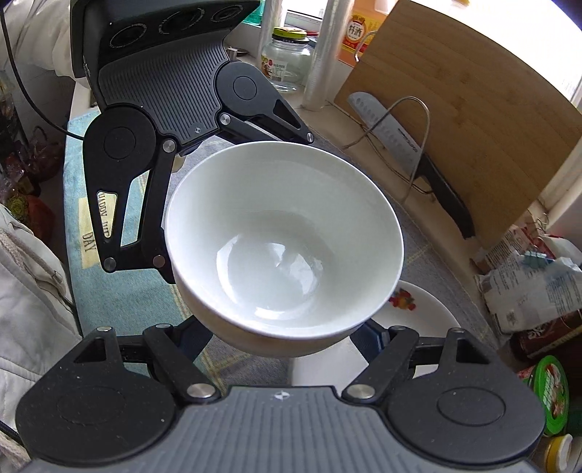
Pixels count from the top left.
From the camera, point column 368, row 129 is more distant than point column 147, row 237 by 26.5 centimetres.
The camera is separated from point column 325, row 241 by 15.0 centimetres.
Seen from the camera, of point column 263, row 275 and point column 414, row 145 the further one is point column 414, row 145.
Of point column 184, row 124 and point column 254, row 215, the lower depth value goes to point column 184, row 124.
